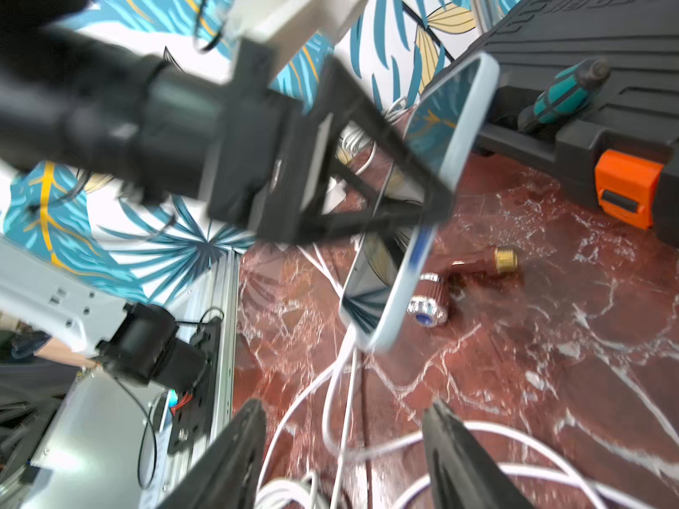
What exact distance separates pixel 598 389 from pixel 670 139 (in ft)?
0.486

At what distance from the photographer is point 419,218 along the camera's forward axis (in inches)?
5.03

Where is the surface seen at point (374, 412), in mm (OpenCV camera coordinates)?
(33, 134, 262)

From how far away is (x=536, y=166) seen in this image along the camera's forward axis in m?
0.265

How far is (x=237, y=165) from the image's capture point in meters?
0.100

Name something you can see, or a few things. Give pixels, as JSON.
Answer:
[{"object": "phone", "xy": [444, 118]}]

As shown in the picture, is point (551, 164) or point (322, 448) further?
point (322, 448)

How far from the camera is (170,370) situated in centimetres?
40.4

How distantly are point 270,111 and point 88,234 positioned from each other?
0.715 m

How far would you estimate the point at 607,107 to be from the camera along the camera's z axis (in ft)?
0.676

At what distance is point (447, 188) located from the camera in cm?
13.0

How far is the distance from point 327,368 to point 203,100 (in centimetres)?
27.6

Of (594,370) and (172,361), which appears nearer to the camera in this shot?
(594,370)

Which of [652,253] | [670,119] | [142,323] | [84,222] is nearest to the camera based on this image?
[670,119]

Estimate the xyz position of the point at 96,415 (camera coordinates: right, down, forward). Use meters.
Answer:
(-0.498, 0.307, 0.595)

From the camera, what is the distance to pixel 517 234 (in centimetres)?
27.6

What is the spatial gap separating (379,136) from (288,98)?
37mm

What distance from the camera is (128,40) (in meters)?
0.465
